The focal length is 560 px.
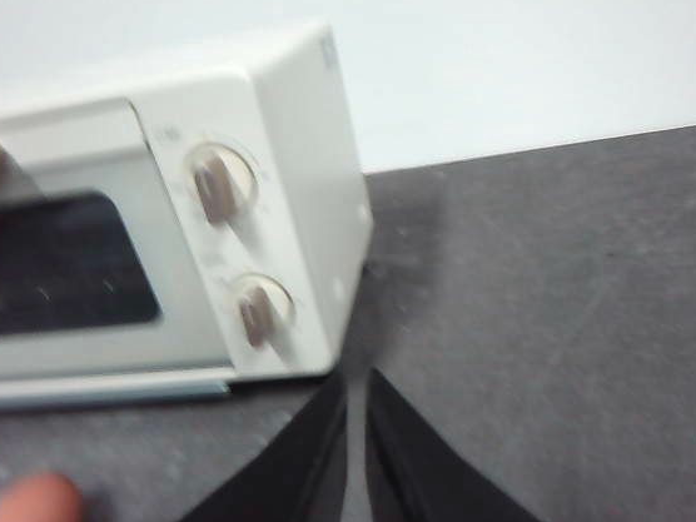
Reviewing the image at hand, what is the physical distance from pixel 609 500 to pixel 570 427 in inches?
1.81

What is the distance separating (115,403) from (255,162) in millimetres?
224

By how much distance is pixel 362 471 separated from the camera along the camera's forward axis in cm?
30.2

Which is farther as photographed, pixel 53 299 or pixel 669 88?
pixel 669 88

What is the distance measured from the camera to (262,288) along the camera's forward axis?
12.33 inches

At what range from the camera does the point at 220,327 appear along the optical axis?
335 millimetres

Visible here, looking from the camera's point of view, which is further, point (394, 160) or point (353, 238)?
point (394, 160)

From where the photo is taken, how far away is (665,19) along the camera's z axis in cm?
60.9

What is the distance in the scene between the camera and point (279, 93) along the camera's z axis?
292mm

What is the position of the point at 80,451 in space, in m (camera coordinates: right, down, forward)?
(-0.170, 0.121, 0.364)

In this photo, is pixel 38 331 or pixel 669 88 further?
pixel 669 88

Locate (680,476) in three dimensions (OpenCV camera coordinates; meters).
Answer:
(0.154, 0.100, 0.262)

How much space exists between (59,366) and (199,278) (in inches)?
5.31

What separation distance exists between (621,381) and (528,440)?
7.0 centimetres

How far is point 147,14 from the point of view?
679 mm

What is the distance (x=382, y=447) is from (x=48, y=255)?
0.306 meters

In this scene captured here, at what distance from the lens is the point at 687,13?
603mm

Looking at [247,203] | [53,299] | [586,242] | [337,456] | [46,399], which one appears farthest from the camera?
[586,242]

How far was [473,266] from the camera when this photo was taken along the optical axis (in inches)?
18.52

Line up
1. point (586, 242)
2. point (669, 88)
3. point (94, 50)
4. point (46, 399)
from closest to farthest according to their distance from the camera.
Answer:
point (46, 399)
point (586, 242)
point (669, 88)
point (94, 50)

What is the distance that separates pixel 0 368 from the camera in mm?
391

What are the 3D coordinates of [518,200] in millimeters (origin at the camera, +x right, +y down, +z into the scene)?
(173, -61, 569)
